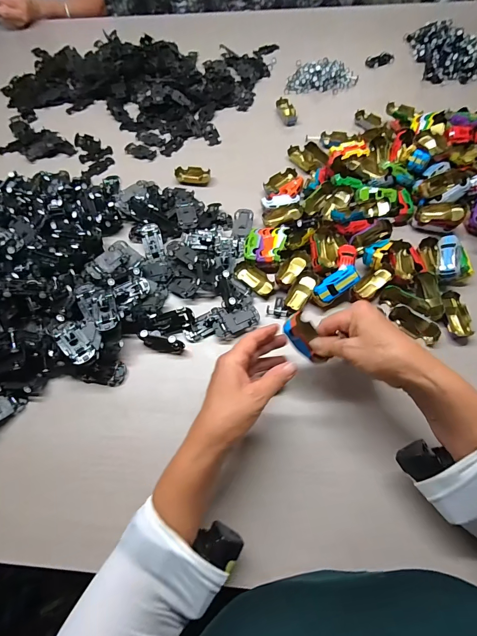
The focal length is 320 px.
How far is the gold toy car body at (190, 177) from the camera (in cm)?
58.5
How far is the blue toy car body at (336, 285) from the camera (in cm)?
44.5
